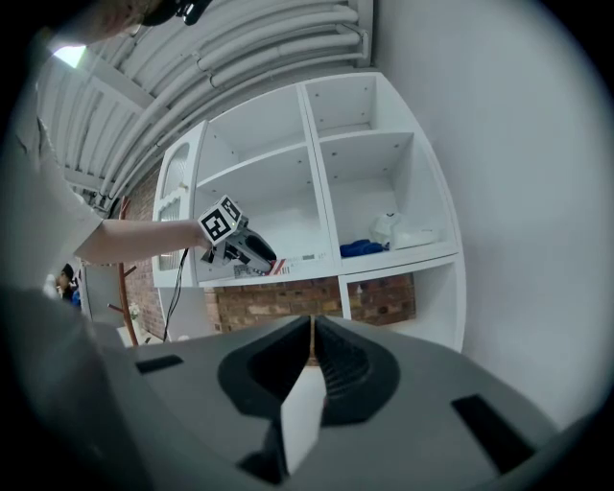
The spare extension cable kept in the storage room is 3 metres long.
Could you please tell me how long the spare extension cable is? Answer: 3 metres
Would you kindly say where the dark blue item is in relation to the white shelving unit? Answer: The dark blue item is on a shelf of the white unit.
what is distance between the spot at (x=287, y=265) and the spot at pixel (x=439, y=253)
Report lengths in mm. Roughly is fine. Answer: 359
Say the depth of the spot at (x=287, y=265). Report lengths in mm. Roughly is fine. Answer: 353
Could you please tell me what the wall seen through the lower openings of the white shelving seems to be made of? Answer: Brick
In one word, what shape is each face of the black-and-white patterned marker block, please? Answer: Square
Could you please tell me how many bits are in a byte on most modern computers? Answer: Eight bits
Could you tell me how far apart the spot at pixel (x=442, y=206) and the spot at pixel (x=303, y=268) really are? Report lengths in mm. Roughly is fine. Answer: 362
